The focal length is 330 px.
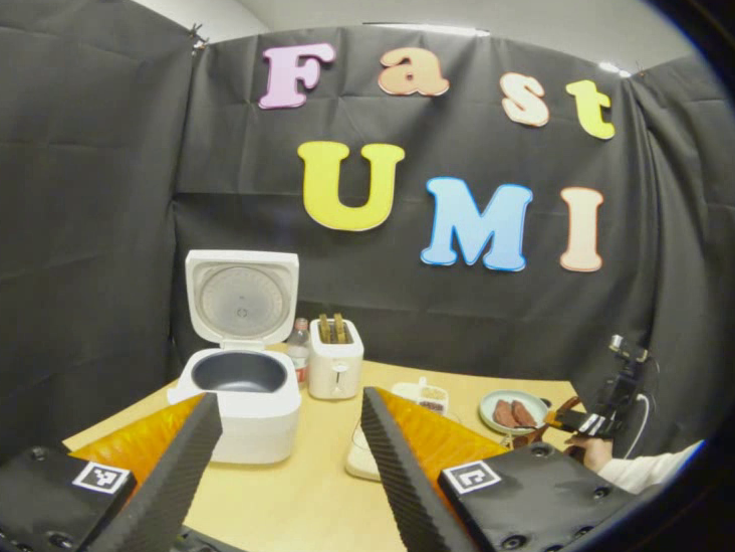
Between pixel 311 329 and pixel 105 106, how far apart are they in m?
1.109

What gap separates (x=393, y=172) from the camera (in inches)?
40.84

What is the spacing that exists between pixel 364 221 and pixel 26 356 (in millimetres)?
1231

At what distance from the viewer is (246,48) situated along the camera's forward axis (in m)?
1.014

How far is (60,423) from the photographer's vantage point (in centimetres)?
59.6

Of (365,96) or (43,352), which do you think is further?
(365,96)

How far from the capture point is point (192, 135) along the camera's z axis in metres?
1.085

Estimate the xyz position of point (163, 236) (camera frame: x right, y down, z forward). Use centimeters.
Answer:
(-80.7, -17.4, 108.2)

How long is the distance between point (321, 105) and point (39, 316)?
128.0 cm

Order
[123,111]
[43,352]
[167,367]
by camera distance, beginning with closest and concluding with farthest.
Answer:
[43,352]
[123,111]
[167,367]

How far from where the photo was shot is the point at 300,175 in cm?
108.4

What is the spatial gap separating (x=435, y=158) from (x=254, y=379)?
3.137 feet

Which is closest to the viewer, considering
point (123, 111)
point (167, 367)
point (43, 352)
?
point (43, 352)

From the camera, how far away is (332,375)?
816 mm

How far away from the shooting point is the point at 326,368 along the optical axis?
0.811m

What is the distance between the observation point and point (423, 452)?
0.099m

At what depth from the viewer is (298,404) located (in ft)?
1.794

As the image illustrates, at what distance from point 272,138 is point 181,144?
17.22 inches

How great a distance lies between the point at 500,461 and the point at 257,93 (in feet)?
4.587

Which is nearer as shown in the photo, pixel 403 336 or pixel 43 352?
pixel 43 352

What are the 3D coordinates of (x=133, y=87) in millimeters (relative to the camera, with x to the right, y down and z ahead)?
(-818, -802, 750)

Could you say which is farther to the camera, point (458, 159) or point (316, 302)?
point (316, 302)

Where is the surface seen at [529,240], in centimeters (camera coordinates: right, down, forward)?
(58.4, -12.7, 103.2)
